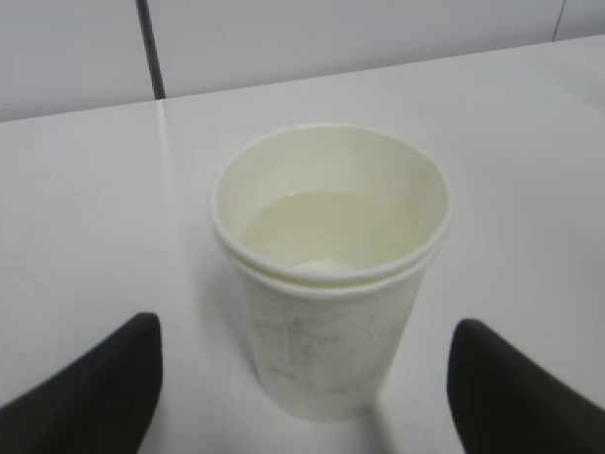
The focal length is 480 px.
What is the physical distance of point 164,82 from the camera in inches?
14.45

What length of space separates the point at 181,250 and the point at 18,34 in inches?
8.18

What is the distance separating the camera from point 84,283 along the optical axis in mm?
222

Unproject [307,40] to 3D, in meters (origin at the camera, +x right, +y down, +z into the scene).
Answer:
(0.004, -0.152, 0.390)

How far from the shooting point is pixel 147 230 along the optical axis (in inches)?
9.85

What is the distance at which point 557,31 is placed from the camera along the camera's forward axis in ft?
1.600

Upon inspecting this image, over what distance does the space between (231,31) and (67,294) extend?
23.6cm

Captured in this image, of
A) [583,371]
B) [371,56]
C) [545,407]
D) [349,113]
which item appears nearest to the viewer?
[545,407]

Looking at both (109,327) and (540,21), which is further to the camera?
(540,21)

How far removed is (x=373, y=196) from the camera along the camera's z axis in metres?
0.170

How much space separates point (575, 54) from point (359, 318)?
42.6 cm

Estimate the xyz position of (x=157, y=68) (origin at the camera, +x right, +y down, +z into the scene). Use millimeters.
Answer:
(-109, -119, 359)

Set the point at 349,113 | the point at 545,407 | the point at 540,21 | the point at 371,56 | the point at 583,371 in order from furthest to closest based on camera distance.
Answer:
the point at 540,21
the point at 371,56
the point at 349,113
the point at 583,371
the point at 545,407

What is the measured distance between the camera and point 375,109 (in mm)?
354

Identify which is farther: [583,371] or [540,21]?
[540,21]

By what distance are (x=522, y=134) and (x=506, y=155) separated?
32mm

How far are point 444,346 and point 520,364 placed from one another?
11.1 cm

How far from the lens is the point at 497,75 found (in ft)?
1.312

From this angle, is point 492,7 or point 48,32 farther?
point 492,7

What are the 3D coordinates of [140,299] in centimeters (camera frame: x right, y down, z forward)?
(-7.1, 3.2, 21.5)

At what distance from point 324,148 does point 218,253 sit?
95 mm

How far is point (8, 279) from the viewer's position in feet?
0.733

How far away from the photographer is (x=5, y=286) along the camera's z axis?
8.68 inches
